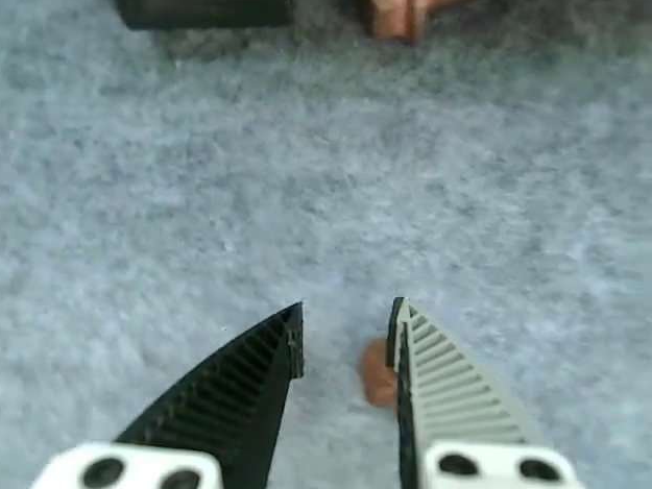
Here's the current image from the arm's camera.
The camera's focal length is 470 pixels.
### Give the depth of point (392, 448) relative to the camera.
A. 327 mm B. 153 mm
B. 153 mm

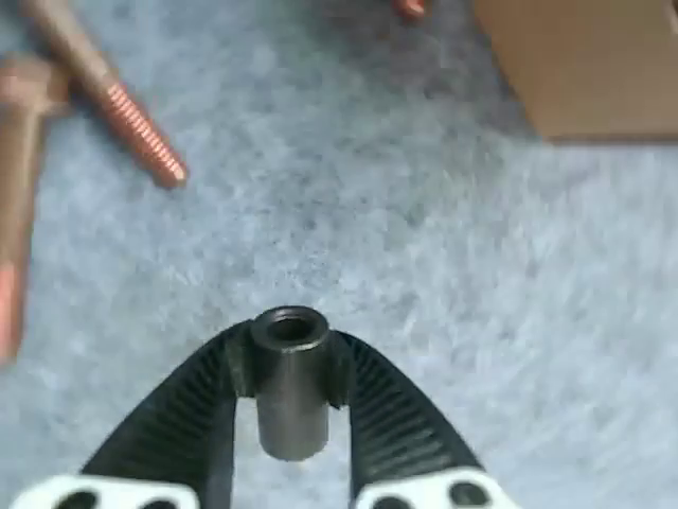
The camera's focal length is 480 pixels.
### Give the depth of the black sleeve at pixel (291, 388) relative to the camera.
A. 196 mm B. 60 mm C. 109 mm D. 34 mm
C. 109 mm

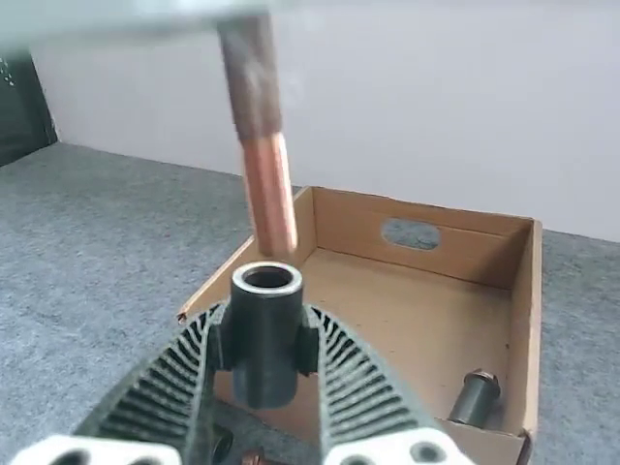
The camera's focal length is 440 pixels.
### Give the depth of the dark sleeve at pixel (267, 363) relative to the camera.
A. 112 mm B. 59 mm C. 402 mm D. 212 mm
A. 112 mm

